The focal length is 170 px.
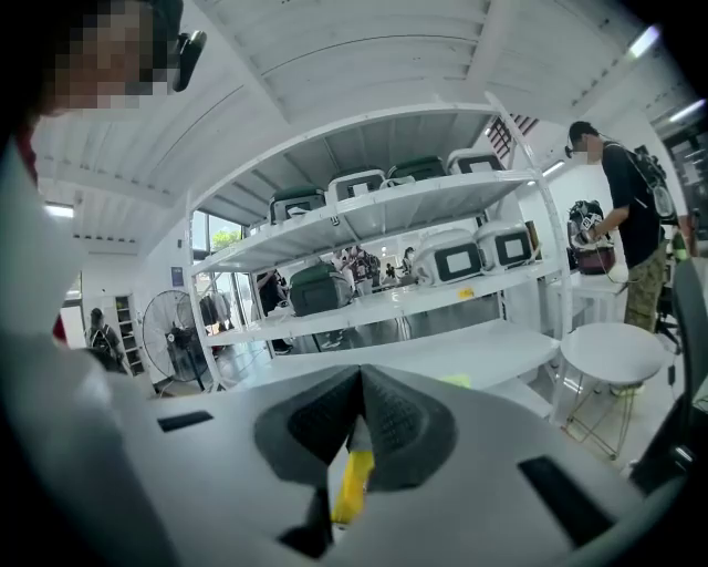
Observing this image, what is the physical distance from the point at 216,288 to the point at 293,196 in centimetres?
506.2

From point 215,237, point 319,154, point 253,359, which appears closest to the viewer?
point 319,154

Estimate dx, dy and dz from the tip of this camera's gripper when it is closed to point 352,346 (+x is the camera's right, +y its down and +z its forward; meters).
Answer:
(-0.104, 0.936, 2.407)

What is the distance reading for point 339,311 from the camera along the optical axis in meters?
0.73

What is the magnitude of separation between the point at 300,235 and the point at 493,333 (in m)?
1.31

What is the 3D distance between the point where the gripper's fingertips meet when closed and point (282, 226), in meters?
0.68

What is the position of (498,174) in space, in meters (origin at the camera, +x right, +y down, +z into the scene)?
(0.577, -0.451, 0.499)

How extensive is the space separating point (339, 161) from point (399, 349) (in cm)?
127.6

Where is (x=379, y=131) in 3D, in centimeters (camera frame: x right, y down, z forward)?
(10.6, -78.2, 68.3)

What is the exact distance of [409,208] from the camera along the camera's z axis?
0.75 m

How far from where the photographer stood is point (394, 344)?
3.884 ft

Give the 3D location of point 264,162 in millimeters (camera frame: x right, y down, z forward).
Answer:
(-487, -622, 682)

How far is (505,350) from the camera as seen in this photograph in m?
0.70

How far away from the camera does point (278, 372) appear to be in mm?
1041

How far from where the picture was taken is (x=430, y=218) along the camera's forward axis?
40.88 inches

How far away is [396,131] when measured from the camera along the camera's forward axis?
0.69m

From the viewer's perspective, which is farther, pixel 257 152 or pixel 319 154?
pixel 257 152

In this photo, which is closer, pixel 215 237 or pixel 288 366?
pixel 288 366

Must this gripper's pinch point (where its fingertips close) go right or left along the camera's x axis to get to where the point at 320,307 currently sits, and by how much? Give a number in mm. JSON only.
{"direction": "left", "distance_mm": 199}

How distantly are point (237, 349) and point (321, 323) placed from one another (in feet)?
13.44

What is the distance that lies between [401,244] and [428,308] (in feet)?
17.03

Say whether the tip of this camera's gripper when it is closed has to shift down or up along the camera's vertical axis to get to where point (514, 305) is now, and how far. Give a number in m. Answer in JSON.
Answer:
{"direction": "down", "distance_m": 0.113}

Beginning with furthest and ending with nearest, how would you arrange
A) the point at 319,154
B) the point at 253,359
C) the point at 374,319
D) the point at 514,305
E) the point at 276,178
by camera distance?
the point at 253,359 > the point at 514,305 > the point at 276,178 > the point at 319,154 > the point at 374,319

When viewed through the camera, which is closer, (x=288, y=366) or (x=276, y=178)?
(x=276, y=178)

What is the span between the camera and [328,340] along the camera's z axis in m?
2.53

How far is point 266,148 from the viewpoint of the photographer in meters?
1.04

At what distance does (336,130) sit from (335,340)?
2532mm
